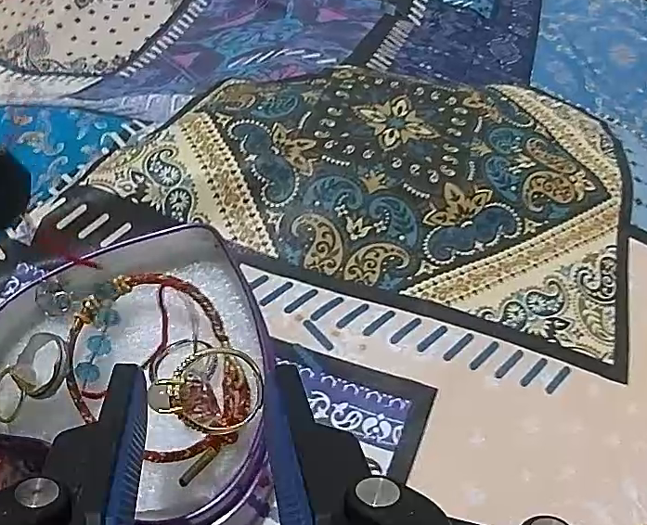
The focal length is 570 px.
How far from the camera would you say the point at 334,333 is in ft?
0.68

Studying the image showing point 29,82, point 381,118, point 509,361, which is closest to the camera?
point 509,361

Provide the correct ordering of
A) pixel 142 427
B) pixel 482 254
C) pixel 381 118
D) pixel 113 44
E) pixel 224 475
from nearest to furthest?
pixel 142 427, pixel 224 475, pixel 482 254, pixel 381 118, pixel 113 44

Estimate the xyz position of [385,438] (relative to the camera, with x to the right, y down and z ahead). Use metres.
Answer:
(0.022, 0.057, 0.183)

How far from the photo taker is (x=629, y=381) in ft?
0.65

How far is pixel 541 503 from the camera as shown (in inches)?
6.63

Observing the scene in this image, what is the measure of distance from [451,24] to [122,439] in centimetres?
49.9

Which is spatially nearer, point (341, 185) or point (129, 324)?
point (129, 324)

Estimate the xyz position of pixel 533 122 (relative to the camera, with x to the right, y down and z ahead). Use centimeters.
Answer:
(11.2, -7.0, 27.9)

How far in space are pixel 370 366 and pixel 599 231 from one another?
0.13 metres

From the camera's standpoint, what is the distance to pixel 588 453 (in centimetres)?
18.0

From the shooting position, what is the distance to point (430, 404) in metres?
0.19

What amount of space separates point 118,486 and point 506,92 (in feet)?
0.94

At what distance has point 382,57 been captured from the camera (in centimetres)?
36.6

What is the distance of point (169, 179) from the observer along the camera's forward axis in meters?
0.23

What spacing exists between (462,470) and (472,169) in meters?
0.13

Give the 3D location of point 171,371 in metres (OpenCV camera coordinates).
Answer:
(-0.045, 0.033, 0.165)

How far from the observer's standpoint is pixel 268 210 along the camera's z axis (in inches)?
9.17

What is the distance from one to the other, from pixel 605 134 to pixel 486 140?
8.9 cm

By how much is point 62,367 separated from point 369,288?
0.379ft

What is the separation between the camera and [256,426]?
0.15m

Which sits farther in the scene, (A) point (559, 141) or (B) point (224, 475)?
(A) point (559, 141)

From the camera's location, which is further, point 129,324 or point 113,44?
point 113,44
